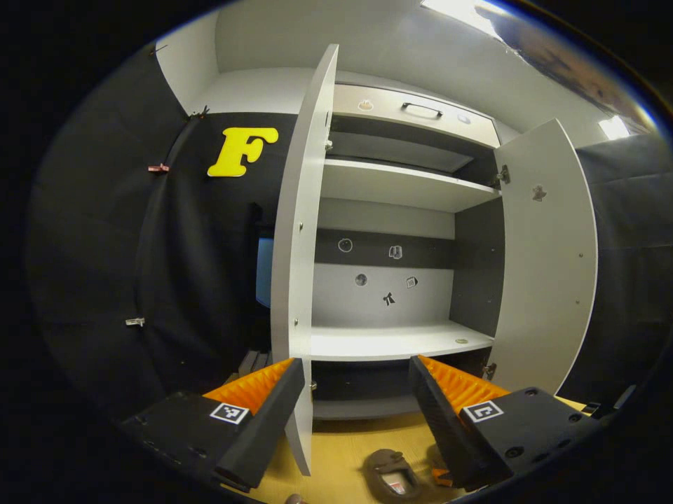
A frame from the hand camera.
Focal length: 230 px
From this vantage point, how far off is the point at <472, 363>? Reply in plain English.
The depth of the point at <472, 363> is 478 millimetres.
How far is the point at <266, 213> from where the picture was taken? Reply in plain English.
The photo places the point at <266, 213> at a depth of 900 millimetres.
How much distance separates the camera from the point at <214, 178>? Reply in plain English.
Measured from the camera, the point at <214, 178> is 855 millimetres away.
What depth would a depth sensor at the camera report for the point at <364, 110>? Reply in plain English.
The photo places the point at <364, 110> at a depth of 457 millimetres.
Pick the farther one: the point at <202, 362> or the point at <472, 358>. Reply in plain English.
Of the point at <202, 362> and the point at <472, 358>, the more remote from the camera is the point at <202, 362>.
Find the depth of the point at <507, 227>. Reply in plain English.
The estimated depth of the point at <507, 227> from the camera is 430 millimetres.
